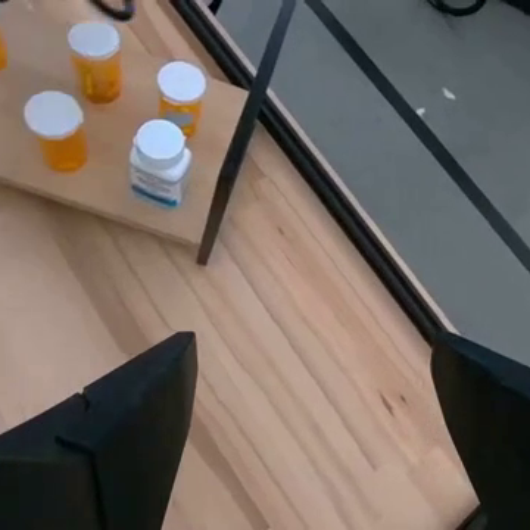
Q: you're the gripper. is the white bottle @ column 162, row 156 less than 70 centimetres from your fingertips?
(1) Yes
(2) No
A: (1) Yes
Q: Operator question: how far should I jog the arm left/right and up/down to center on the white cap @ column 50, row 111?
(1) 19.9 centimetres to the right, 3.7 centimetres up
(2) 19.9 centimetres to the left, 3.7 centimetres down
(3) 19.9 centimetres to the left, 3.7 centimetres up
(4) 19.9 centimetres to the right, 3.7 centimetres down
A: (3) 19.9 centimetres to the left, 3.7 centimetres up
